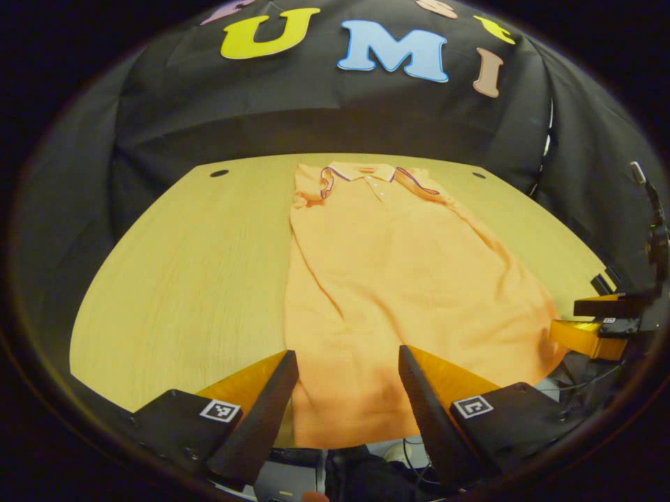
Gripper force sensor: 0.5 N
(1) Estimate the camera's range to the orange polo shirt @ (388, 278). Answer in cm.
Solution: 26.2 cm
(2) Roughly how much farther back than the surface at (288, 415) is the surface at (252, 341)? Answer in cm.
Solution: 5.9 cm
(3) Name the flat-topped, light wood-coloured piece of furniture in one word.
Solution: Table
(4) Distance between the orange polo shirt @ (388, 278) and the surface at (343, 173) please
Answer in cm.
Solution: 36.9 cm
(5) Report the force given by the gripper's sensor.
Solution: 0.5 N
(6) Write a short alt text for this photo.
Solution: A robot gripper faces a garment laid out on a table in front of a dark curtain with colourful letters.
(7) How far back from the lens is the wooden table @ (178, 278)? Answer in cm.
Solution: 24.9 cm
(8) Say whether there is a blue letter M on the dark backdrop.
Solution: Yes, there is.
